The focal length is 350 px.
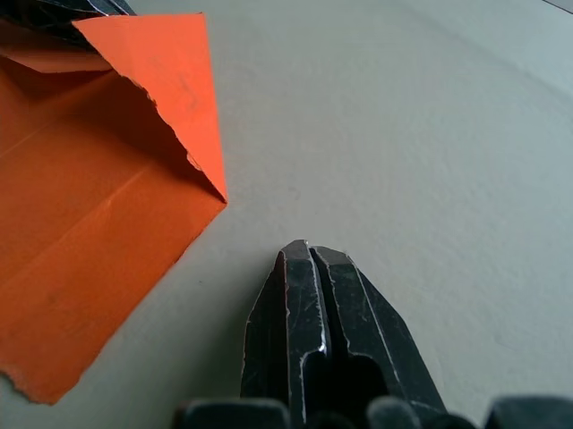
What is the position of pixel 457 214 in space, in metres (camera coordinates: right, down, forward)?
(0.058, 0.001, 0.119)

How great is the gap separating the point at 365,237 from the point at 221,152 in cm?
5.9

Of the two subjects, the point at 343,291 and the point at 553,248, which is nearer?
the point at 343,291

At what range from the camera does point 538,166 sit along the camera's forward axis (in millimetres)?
130

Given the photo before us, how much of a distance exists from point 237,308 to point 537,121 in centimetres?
14.0

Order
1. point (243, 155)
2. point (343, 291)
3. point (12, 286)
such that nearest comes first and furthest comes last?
point (343, 291) → point (12, 286) → point (243, 155)

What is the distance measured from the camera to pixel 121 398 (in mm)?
85

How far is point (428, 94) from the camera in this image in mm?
148

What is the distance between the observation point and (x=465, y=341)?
0.097 meters

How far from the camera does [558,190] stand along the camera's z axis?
12.5 cm

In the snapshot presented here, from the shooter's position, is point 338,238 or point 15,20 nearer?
point 338,238

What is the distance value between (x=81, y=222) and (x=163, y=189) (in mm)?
26

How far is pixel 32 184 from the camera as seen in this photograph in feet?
0.371

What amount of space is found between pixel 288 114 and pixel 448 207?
0.226ft

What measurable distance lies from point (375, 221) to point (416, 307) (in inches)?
1.20

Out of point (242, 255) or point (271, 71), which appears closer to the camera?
point (242, 255)

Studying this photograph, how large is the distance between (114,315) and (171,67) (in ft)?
0.275

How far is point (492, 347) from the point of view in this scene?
0.097m

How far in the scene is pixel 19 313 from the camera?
0.301ft

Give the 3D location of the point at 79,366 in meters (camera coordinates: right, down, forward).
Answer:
(-0.053, 0.039, 0.088)

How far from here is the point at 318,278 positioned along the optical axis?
0.247 feet

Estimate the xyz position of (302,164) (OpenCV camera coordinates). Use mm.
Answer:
(6, -17, 127)

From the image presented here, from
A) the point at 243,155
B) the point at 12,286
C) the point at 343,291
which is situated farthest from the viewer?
the point at 243,155
